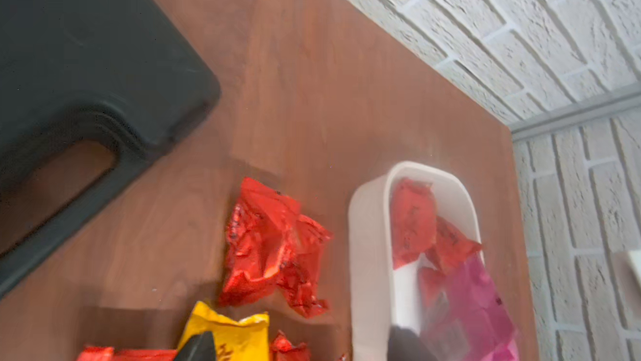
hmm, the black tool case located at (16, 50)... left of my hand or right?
Left.

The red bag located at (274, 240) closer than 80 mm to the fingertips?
No.

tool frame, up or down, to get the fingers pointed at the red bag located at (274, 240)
Down.

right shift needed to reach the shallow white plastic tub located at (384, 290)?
Yes.

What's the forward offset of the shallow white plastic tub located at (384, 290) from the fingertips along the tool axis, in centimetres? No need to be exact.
14 cm.

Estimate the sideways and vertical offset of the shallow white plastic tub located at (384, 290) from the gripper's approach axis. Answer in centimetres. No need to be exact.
7 cm right / 14 cm down.

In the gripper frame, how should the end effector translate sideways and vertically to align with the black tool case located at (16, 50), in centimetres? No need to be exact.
14 cm left / 6 cm up.

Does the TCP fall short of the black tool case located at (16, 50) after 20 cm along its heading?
No.

